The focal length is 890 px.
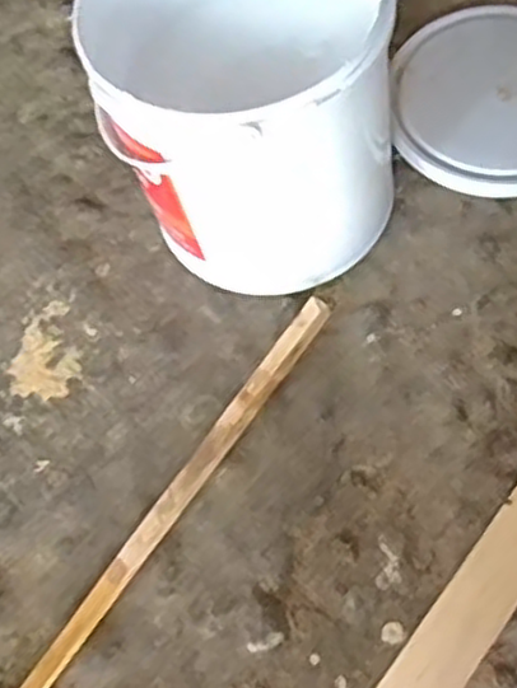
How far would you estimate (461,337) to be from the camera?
1.942 feet

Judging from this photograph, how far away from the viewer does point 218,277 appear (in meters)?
0.628

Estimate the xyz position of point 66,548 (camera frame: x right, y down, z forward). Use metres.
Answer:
(-0.117, 0.127, 0.580)

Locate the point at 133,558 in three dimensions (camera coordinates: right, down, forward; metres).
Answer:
(-0.074, 0.129, 0.558)

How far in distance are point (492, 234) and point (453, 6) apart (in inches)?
8.57

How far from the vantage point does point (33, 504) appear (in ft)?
1.943

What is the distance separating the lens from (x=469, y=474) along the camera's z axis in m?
0.557

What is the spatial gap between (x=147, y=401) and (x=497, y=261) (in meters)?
0.258

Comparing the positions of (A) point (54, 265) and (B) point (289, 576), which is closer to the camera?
(B) point (289, 576)

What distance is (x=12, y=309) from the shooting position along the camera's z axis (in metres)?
0.653

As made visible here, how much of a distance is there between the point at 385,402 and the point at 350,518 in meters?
0.078

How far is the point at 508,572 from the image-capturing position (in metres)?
0.492

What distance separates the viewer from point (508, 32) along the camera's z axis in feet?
2.195

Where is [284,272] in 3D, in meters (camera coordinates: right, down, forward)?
(0.019, -0.049, 0.606)

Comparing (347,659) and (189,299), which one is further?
(189,299)

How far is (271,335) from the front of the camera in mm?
615

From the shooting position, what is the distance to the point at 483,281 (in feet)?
1.978

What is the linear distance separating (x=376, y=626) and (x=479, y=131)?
354mm

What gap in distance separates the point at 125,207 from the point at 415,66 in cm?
24.7

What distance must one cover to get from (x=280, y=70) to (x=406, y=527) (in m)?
0.308
